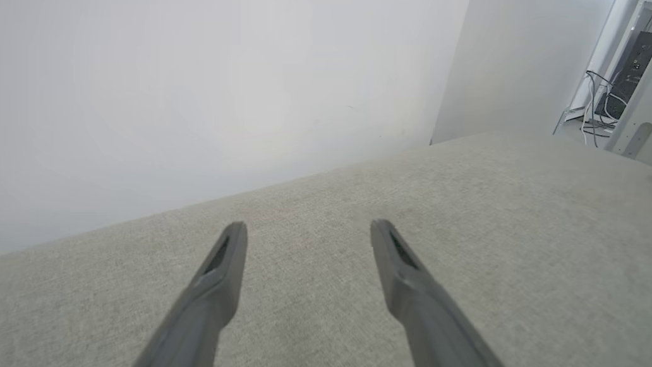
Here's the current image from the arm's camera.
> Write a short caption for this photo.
Open gripper facing a bare corner
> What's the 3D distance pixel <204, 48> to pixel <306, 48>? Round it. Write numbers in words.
Fourteen centimetres
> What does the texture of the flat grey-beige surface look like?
It has a fine, speckled texture.
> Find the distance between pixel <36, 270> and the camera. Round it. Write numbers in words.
Twenty centimetres
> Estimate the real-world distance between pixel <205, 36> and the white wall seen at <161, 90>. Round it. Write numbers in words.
Eight centimetres
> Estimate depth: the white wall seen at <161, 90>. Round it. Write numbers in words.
Thirty-three centimetres
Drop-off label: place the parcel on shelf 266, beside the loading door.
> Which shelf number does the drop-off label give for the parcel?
The label says the parcel goes on shelf 266.
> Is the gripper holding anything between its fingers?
No, there is nothing between the gripper's fingers.
